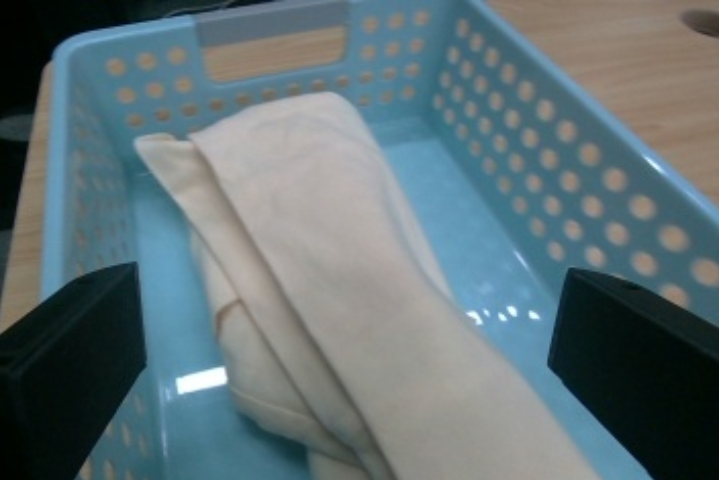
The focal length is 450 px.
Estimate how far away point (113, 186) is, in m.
0.219
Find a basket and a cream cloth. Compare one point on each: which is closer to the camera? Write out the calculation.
Basket: pixel (544, 195), depth ≈ 20.9 cm
Cream cloth: pixel (366, 374), depth ≈ 15.0 cm
Comparison: 15.0 < 20.9
Closer: cream cloth
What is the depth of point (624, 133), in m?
0.167
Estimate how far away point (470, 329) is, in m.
0.165
